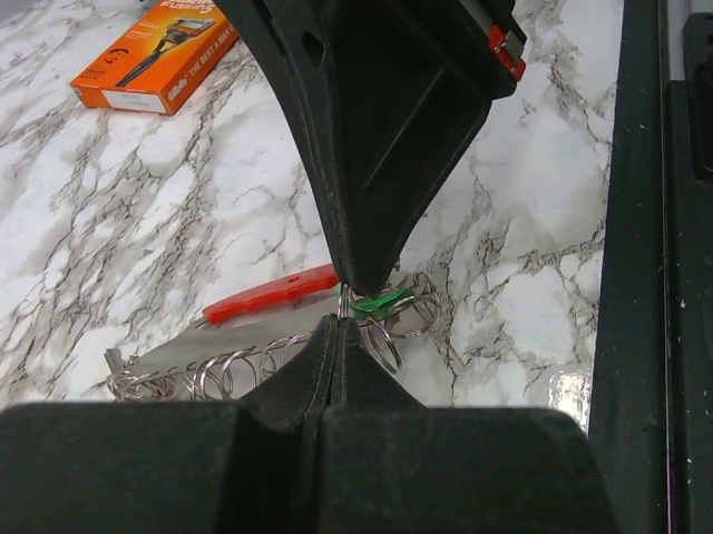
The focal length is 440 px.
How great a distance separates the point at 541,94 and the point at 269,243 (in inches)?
9.50

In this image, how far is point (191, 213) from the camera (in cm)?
30.6

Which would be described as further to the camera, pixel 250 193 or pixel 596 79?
pixel 596 79

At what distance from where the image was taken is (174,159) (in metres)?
0.34

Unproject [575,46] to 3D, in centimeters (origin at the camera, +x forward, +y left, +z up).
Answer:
(37.1, -18.6, 19.5)

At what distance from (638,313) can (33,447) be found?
10.30 inches

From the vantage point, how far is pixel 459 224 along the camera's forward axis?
0.896 feet

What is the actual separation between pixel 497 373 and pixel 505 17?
155 millimetres

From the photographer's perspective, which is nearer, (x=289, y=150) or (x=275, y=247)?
(x=275, y=247)

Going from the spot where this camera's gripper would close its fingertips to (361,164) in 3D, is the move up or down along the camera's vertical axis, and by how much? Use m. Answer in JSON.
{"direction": "up", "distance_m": 0.054}

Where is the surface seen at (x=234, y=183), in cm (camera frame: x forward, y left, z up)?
(32.0, 9.2, 6.6)

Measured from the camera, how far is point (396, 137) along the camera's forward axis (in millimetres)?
143

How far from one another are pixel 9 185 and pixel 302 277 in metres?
0.29

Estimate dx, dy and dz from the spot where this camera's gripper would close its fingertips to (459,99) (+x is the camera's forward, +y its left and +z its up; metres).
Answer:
(0.001, -0.041, 0.079)

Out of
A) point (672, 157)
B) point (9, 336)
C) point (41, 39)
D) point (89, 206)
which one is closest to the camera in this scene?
point (9, 336)

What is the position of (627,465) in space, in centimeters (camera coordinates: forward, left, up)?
(18.9, -11.7, -8.5)

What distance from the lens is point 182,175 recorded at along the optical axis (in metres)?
0.33

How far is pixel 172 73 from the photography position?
14.78 inches

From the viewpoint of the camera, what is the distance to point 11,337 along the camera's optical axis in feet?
0.86

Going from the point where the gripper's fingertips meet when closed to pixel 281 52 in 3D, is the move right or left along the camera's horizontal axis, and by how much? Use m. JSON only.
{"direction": "left", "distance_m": 0.018}

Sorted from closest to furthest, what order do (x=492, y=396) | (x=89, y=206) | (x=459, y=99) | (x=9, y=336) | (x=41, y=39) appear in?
1. (x=459, y=99)
2. (x=492, y=396)
3. (x=9, y=336)
4. (x=89, y=206)
5. (x=41, y=39)

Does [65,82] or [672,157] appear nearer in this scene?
[672,157]

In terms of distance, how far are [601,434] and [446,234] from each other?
0.13 m

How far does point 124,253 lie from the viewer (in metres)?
0.29

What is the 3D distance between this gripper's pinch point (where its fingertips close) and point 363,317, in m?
0.03

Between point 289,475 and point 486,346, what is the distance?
0.19 meters

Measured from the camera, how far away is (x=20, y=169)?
14.22 inches
